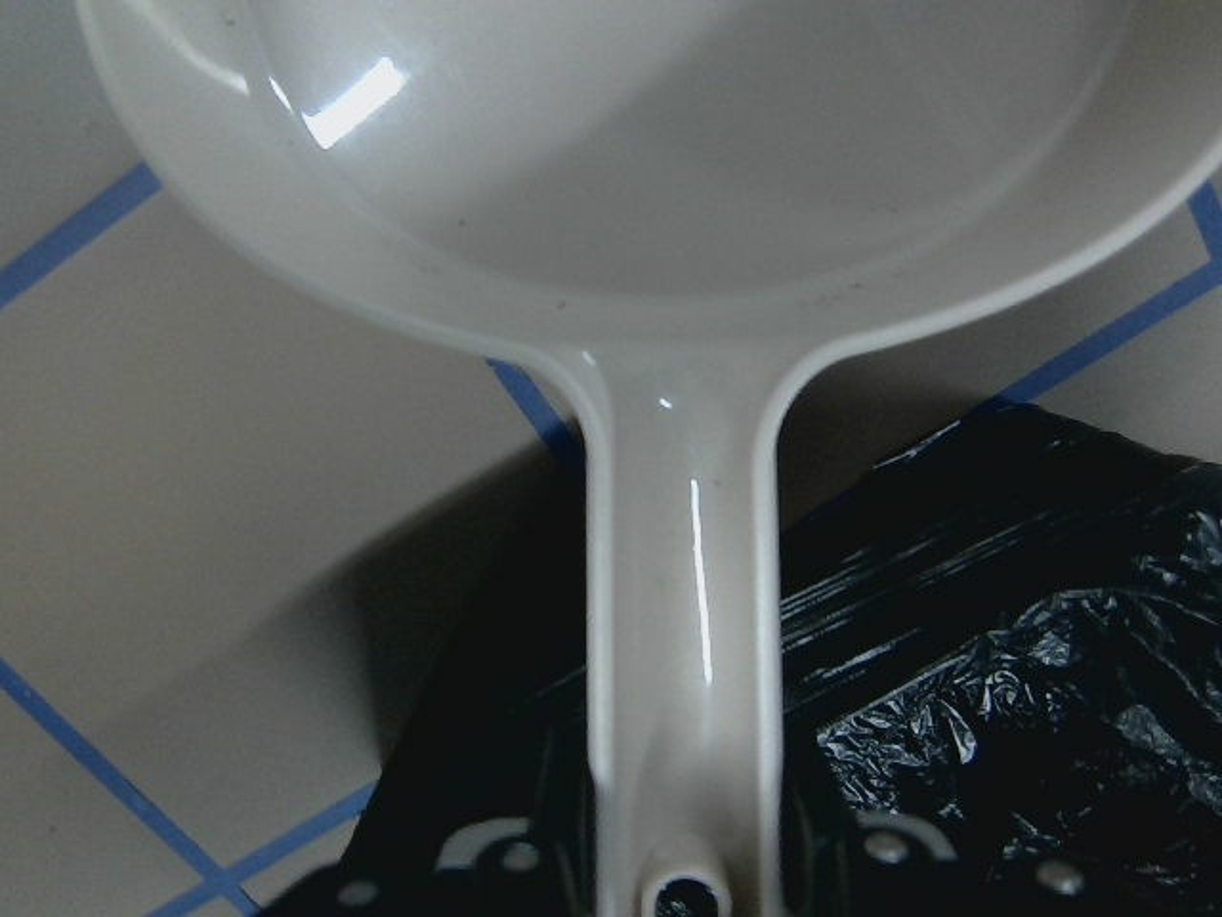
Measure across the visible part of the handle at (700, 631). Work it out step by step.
Physical size ≈ 2.9 cm
Opposite edges: (591, 633), (778, 631)
Apparent size = √((778 − 591)² + (633 − 631)²) = 187 px
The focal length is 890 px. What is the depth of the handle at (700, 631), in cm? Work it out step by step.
Distance from the camera = focal length × physical size ÷ apparent size = 890 × 2.9 ÷ 187 = 13.8 cm
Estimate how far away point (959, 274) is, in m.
0.17
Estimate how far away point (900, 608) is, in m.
0.25
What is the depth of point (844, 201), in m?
0.19
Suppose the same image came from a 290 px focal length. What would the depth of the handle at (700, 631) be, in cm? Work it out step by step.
Distance from the camera = focal length × physical size ÷ apparent size = 290 × 2.9 ÷ 187 = 4.5 cm
